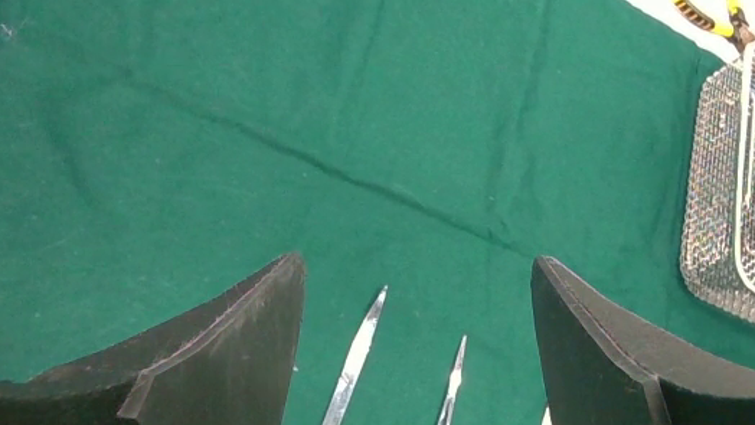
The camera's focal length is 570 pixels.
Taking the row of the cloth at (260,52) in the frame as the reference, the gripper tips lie below it.
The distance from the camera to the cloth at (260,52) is 40 cm.
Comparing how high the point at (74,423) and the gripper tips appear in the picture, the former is lower.
